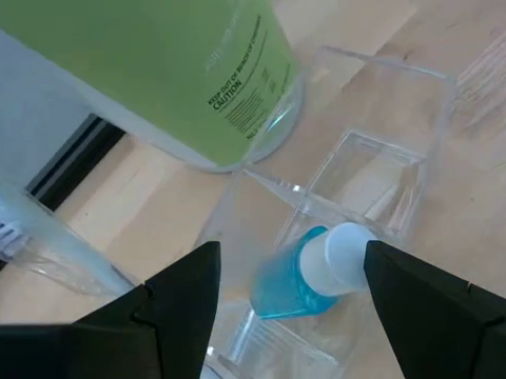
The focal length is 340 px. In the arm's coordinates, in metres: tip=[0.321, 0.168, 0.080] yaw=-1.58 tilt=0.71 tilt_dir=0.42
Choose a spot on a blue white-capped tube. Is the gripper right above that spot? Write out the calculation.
Blue white-capped tube: pixel (288, 290)
Spot straight below the gripper: (301, 256)
Offset right in the picture ≈ -0.010 m
Offset up in the picture ≈ -0.011 m
Picture right, in the arm's axes = (cos(yaw), sin(yaw)) = (cos(-1.58), sin(-1.58)) = (-0.009, -1.000)
Picture up, in the arm's axes = (-sin(yaw), cos(yaw)) = (1.000, -0.009)
Move = offset right · picture right + offset up · picture up = -0.010 · (-0.009, -1.000) + (-0.011) · (1.000, -0.009) = (-0.011, 0.010) m
New position = tip + move = (0.321, 0.168) + (-0.011, 0.010) = (0.310, 0.178) m
Length of the move = √((-0.011)² + 0.010²) = 0.015 m
Lined up (within 0.02 m)? 0.015 < 0.02, so yes
